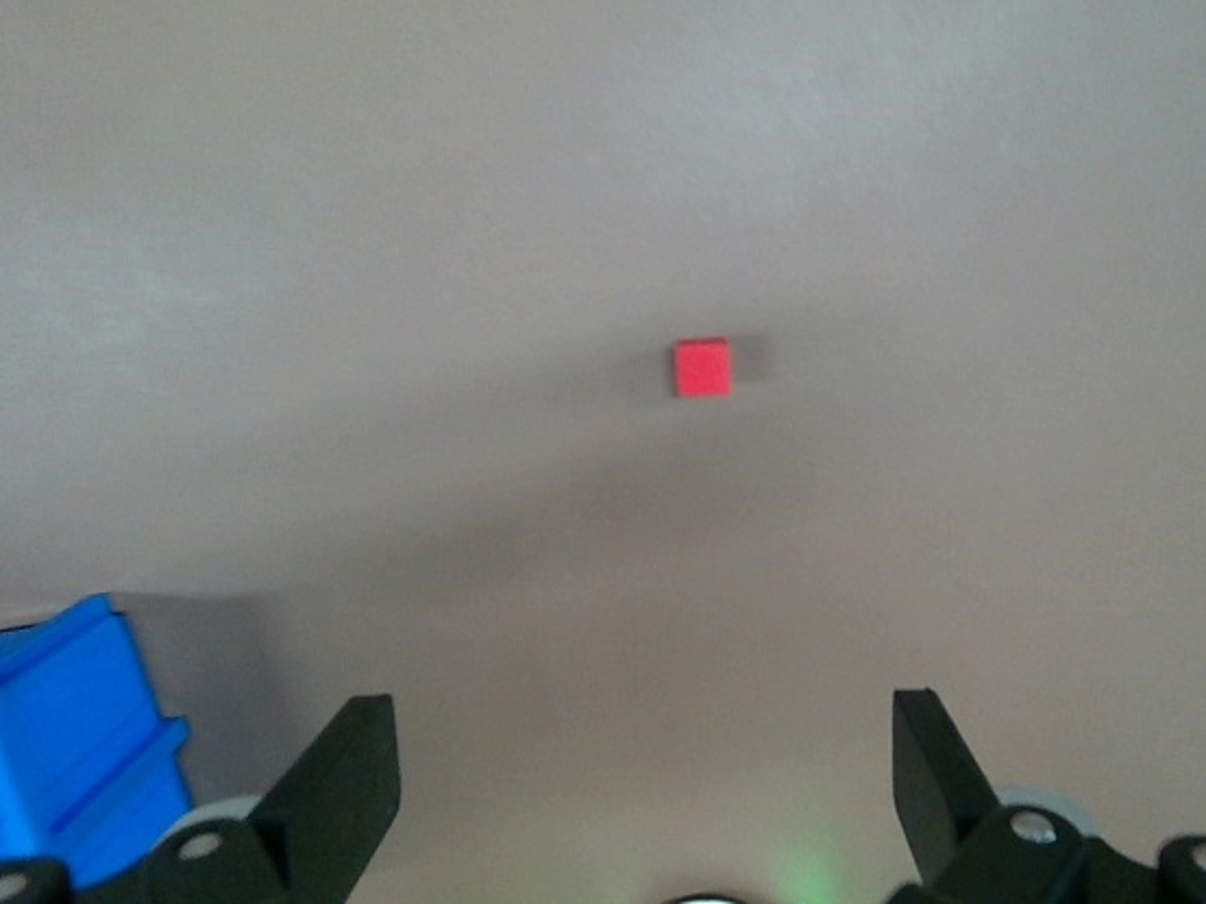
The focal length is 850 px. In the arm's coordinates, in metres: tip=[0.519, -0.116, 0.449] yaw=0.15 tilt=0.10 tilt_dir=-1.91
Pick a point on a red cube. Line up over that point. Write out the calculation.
Red cube: pixel (699, 360)
Where the gripper would land: (709, 355)
Error right in the image ≈ -0.008 m
Error up in the image ≈ -0.003 m
Image right, in the arm's axes = (cos(yaw), sin(yaw)) = (cos(0.15), sin(0.15)) = (0.989, 0.149)
Image up, in the arm's axes = (-sin(yaw), cos(yaw)) = (-0.149, 0.989)
Move = error right × image right + error up × image up = -0.008 × (0.989, 0.149) + (-0.003) × (-0.149, 0.989) = (-0.007, -0.004) m
New position = tip + move = (0.519, -0.116) + (-0.007, -0.004) = (0.512, -0.120) m
Length of the move = √((-0.007)² + (-0.004)²) = 0.008 m
Lined up before moving (within 0.02 m)? 0.008 < 0.02, so yes
